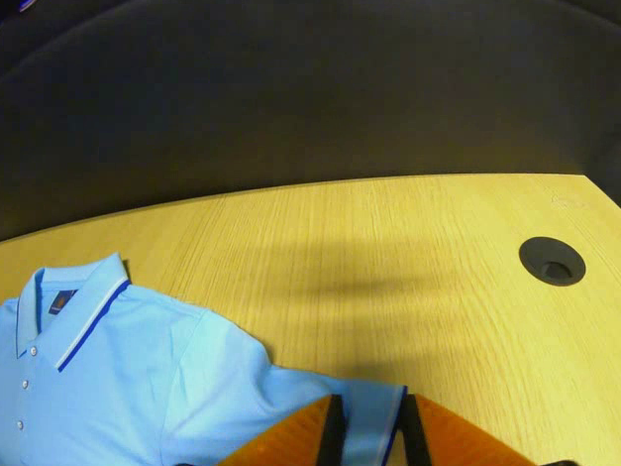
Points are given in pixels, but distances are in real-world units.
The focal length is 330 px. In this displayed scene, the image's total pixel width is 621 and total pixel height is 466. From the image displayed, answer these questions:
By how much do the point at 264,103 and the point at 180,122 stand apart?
7.3 centimetres

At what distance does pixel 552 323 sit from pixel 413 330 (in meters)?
0.09

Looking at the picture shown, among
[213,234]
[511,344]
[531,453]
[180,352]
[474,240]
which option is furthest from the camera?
[213,234]

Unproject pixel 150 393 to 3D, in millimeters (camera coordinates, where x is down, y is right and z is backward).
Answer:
(106, -105, -155)

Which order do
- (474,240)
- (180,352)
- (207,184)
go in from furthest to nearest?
(207,184) → (474,240) → (180,352)

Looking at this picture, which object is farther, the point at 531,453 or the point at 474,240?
the point at 474,240

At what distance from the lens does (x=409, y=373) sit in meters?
0.14

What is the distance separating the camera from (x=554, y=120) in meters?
0.20

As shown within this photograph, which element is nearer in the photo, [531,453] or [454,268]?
[531,453]

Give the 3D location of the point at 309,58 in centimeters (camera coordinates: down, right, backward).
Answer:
(-13.4, -0.7, -18.7)

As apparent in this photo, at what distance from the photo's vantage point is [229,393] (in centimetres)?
14.8

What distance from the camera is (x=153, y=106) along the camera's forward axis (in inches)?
8.40

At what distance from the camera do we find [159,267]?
0.24 meters

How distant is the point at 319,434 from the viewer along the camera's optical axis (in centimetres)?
9.6

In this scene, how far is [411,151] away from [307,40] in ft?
0.45

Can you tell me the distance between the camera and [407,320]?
16.8 centimetres

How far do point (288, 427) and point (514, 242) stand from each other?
200 millimetres

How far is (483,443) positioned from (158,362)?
0.18 m

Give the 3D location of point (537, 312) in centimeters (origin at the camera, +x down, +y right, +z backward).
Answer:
(5.3, 13.4, -14.9)

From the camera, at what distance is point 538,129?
20.9 centimetres

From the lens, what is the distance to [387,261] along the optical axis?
20.3cm

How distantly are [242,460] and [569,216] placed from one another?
293 mm
